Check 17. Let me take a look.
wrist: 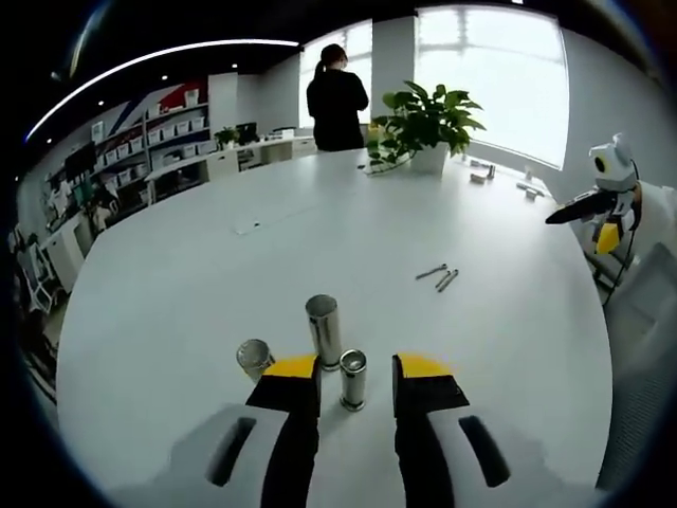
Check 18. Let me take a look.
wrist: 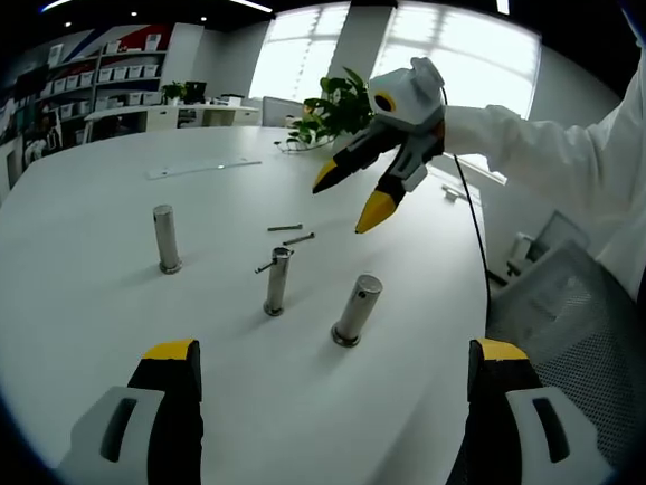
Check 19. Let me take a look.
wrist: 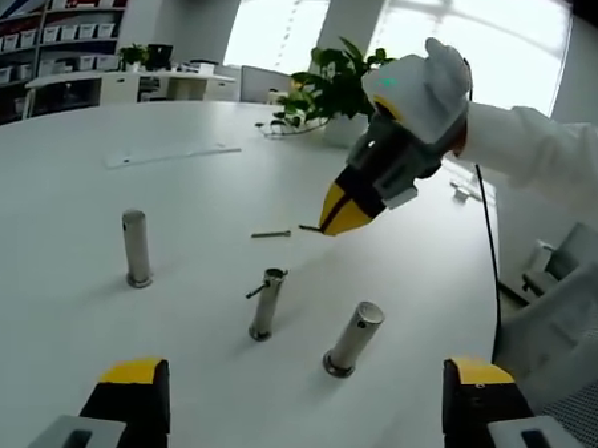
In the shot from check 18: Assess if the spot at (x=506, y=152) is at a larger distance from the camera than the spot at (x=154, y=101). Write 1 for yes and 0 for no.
0
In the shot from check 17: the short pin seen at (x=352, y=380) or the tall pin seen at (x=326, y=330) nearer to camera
the short pin
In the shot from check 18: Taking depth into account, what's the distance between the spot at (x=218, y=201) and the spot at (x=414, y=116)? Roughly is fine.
around 30 cm
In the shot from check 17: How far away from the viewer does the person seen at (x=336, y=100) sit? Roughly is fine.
around 127 cm
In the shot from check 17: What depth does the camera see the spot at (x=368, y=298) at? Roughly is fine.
around 23 cm
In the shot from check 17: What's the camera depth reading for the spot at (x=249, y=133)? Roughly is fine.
around 293 cm
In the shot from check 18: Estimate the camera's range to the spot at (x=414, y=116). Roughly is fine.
around 20 cm
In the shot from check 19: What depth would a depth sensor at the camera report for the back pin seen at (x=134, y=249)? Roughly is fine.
around 19 cm
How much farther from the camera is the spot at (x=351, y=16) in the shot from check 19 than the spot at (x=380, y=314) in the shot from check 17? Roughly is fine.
208 cm
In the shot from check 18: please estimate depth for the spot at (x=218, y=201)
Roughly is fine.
around 34 cm
